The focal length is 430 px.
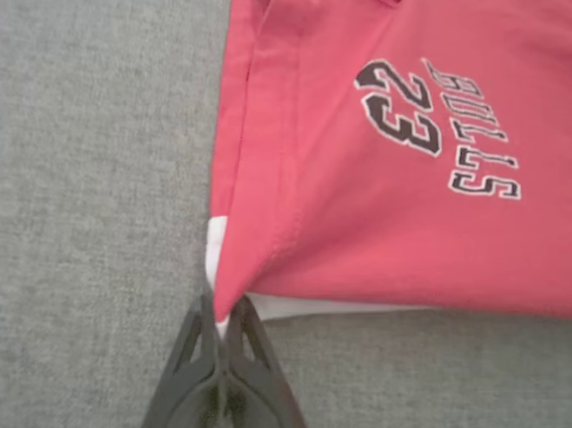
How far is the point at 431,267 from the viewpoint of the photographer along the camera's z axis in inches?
4.79

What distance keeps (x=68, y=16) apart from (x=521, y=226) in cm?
16.0

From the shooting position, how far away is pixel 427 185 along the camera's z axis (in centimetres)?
13.7

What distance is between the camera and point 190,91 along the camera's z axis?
13.9cm

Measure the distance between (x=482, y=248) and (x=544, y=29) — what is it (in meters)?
0.141

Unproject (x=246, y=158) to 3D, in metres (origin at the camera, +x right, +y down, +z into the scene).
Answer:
(-0.012, -0.016, 0.124)

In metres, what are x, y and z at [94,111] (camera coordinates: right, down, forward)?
(-0.056, -0.030, 0.122)

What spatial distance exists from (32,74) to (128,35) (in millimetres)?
36

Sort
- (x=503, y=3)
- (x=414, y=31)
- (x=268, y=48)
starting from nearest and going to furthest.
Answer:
(x=268, y=48) < (x=414, y=31) < (x=503, y=3)

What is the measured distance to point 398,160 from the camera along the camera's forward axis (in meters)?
0.135

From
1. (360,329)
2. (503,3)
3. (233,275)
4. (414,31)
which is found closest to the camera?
(233,275)

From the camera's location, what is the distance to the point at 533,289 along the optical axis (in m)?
0.130

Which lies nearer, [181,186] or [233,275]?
[233,275]

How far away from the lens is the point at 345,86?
151 mm

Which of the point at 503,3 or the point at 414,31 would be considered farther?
the point at 503,3

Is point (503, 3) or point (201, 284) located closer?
point (201, 284)

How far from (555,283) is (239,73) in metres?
0.118

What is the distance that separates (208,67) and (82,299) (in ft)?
0.299

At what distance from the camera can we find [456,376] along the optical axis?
12.4 cm

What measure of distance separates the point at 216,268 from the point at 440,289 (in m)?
0.062

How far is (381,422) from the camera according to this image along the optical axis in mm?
110

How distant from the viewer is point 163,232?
11.1 centimetres

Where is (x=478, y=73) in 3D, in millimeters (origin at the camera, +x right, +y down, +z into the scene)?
(75, -55, 187)
